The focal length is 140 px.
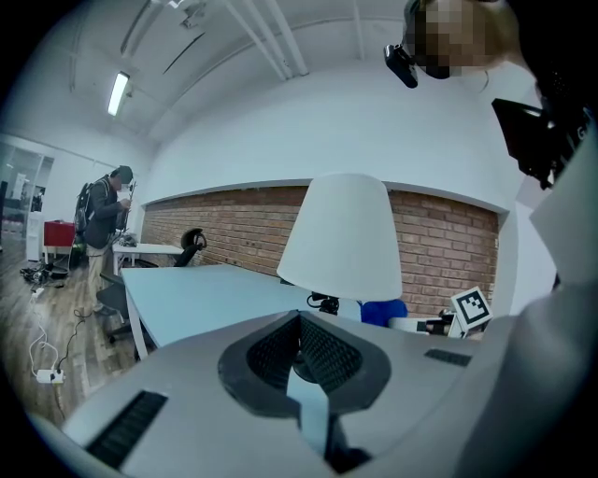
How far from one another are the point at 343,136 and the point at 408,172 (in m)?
0.47

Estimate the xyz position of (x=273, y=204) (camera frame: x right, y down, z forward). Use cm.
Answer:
(-19.5, -28.2, 107.7)

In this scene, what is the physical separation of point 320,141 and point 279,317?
1.06 m

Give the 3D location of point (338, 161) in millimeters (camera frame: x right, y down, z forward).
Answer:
(250, -495, 789)

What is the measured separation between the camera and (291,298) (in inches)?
25.85

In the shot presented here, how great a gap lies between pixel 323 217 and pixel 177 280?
77.6 centimetres

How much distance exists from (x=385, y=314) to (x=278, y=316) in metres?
0.26

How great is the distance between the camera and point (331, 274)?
0.16 metres

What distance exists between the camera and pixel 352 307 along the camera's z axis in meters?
0.62

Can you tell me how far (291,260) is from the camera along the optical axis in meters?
0.20

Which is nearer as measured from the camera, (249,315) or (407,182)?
(249,315)

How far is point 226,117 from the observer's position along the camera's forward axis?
4.209ft

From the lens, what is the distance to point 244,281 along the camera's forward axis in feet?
2.62

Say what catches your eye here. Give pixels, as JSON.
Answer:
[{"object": "person", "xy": [106, 219]}]

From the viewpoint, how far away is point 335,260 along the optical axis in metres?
0.16

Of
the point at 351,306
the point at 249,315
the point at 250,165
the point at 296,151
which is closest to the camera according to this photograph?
the point at 249,315

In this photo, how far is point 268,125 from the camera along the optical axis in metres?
1.02

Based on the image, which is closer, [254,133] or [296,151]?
[296,151]
